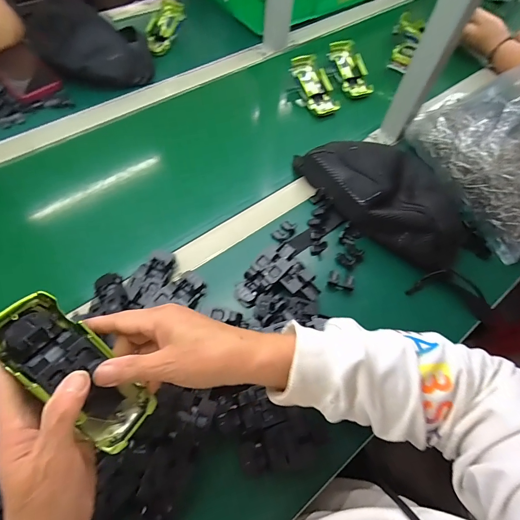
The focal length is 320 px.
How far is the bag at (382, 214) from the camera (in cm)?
49.9
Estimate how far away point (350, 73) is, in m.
0.667
